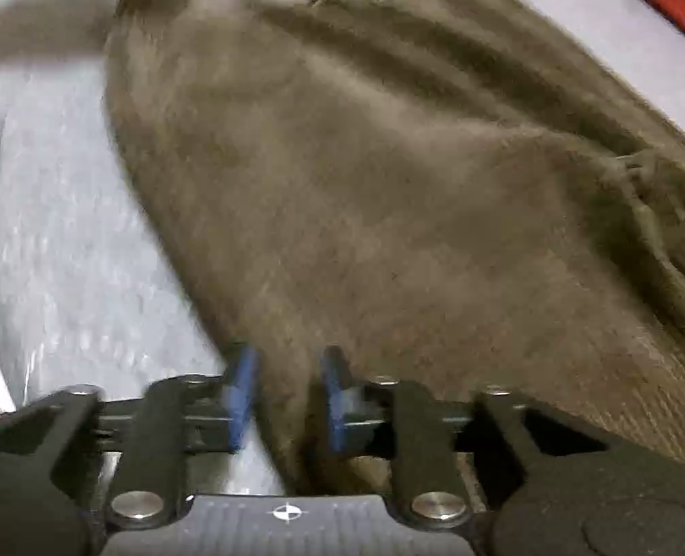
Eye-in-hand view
Q: Any idea how far the surface at x=444, y=471 is from the surface at x=681, y=300?
[A] 10 inches [B] 16 inches
A: [A] 10 inches
Q: From the camera, how far is the surface at x=131, y=285?
[A] 31 inches [B] 20 inches [C] 13 inches [D] 9 inches
A: [D] 9 inches
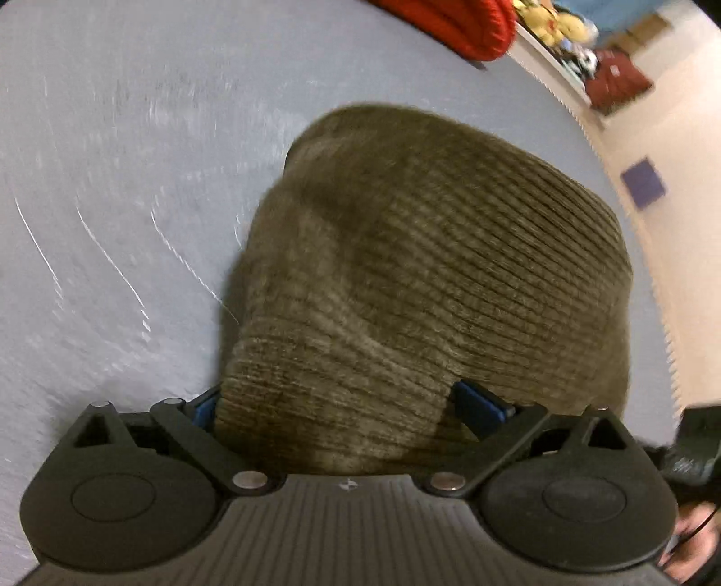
Q: Any idea how far the surface at x=226, y=254 is from the surface at x=603, y=426?
[A] 11 inches [B] 7 inches [C] 4 inches
A: [B] 7 inches
Q: From the camera, how far is the surface at x=632, y=247?
[A] 58 inches [B] 7 inches [C] 14 inches [D] 28 inches
A: [D] 28 inches
